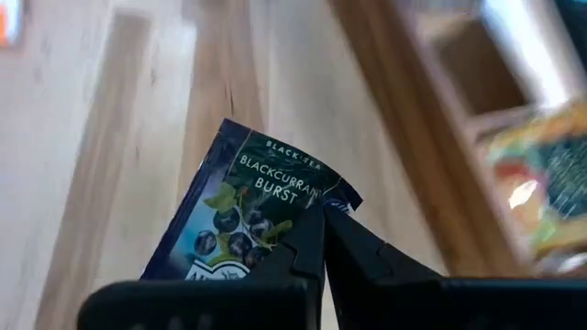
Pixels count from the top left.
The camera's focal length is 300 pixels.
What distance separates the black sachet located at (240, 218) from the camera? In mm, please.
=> 109 mm
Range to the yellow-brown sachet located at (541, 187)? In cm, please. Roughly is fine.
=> 16 cm
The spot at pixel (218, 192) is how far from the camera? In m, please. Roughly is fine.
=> 0.11 m
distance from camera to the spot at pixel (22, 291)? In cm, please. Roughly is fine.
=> 11 cm
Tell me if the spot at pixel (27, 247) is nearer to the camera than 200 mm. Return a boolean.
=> True
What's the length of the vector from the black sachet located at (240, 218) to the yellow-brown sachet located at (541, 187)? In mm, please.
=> 159 mm
